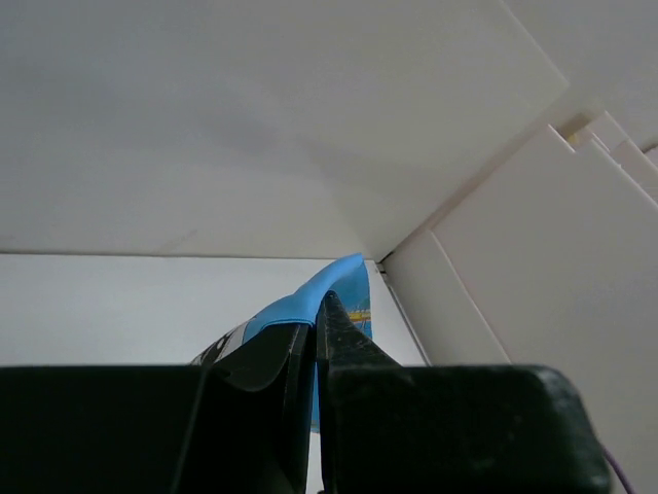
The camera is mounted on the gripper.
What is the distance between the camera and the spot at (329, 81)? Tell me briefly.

The depth is 48.7cm.

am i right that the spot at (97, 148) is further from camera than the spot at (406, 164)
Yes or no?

No

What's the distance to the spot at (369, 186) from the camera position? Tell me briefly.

Close to 73.0cm.

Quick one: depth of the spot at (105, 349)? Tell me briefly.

Somewhere near 51.1cm.

